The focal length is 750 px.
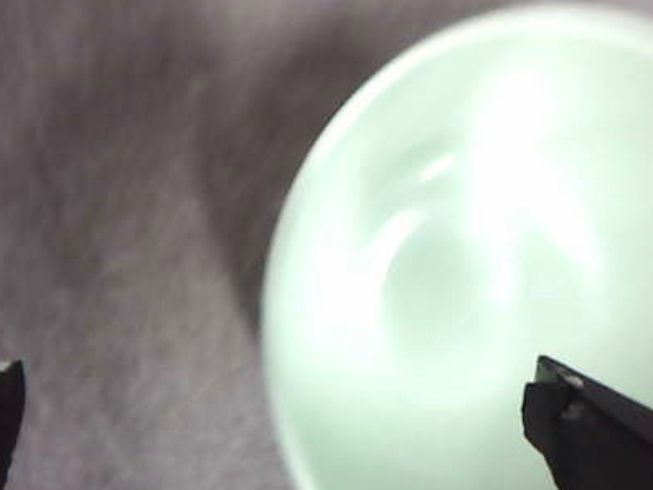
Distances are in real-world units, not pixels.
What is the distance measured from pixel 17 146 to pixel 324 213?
0.084 m

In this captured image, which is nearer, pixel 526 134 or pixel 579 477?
pixel 579 477

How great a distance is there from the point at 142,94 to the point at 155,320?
0.200 ft

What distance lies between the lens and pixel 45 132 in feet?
0.627

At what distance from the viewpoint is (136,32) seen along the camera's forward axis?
20.0 cm

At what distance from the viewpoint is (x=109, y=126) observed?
196 millimetres

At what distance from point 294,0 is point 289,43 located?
13 millimetres

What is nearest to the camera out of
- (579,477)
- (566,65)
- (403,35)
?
(579,477)

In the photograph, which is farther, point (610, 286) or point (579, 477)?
point (610, 286)

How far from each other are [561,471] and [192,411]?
0.102 m

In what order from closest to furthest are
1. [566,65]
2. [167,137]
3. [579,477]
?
[579,477] → [566,65] → [167,137]

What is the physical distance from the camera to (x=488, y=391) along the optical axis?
0.699 ft

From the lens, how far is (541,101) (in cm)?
18.9

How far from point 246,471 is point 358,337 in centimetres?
4.6

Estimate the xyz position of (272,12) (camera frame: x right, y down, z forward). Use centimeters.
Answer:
(-1.5, -6.6, 21.1)

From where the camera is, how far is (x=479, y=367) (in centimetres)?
21.3

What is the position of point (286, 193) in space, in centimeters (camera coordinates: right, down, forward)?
(-1.1, -1.4, 20.7)

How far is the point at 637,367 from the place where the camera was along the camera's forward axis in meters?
0.206

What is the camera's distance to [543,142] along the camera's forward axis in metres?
0.200

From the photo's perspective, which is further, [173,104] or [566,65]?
[173,104]

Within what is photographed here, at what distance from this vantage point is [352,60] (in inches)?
8.52

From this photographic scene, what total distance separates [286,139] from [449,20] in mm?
63

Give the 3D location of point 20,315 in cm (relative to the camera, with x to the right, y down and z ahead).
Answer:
(-7.7, 1.8, 18.5)
